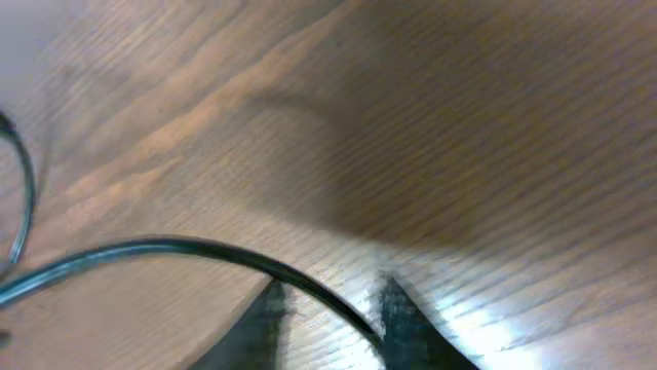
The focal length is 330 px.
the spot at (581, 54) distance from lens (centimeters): 13.5
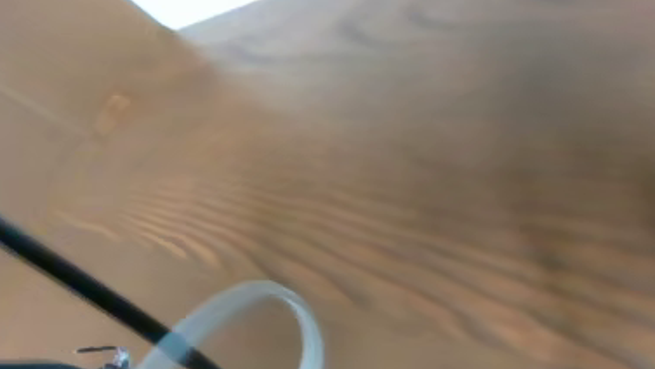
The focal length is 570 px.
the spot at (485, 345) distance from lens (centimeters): 26.6
